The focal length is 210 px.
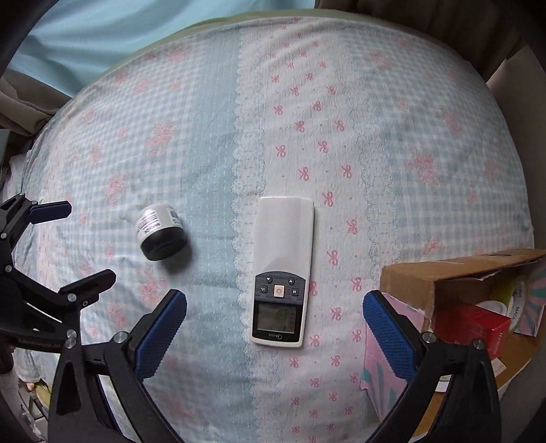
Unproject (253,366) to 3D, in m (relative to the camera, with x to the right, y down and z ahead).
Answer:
(-0.023, 0.150, 0.198)

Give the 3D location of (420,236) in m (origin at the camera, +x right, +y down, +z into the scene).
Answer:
(0.161, 0.006, 0.190)

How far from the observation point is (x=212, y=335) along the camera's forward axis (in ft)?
0.673

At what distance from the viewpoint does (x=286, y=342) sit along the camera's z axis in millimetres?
186

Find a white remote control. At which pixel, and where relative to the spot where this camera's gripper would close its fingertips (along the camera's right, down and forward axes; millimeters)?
(281, 271), offset (6, 0, 62)

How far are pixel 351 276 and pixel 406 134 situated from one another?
0.610 ft

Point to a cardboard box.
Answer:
(454,273)

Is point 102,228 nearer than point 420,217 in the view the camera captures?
No

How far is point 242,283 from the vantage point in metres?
0.209

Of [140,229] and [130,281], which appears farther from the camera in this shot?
[130,281]

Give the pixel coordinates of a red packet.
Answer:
(472, 325)

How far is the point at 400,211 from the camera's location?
0.195 metres

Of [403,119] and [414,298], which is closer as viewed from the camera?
[414,298]

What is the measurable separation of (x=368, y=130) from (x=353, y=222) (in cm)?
11.3

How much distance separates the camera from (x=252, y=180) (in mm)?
215

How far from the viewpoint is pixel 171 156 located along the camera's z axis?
22.7 cm

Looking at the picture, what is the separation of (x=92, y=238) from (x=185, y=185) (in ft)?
0.602

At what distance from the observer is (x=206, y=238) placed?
0.709 feet

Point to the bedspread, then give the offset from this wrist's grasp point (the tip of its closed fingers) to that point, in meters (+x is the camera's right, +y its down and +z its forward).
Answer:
(392, 143), offset (0.138, -0.140, 0.072)

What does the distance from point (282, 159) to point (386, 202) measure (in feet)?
0.393

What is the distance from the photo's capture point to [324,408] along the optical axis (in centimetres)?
18.4
